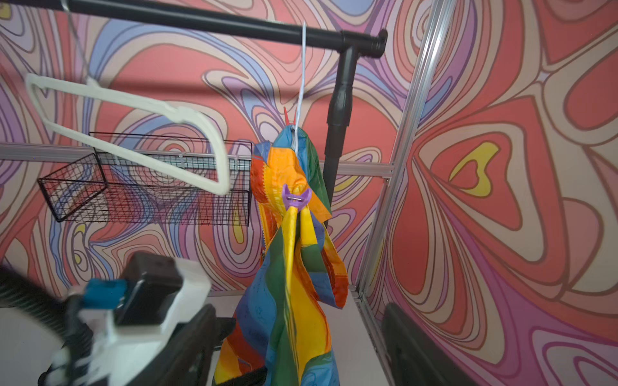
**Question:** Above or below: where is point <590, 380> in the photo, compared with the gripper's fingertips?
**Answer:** below

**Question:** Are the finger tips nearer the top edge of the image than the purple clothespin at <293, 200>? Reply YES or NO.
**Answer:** NO

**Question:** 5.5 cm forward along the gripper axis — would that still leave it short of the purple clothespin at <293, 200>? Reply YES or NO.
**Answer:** YES

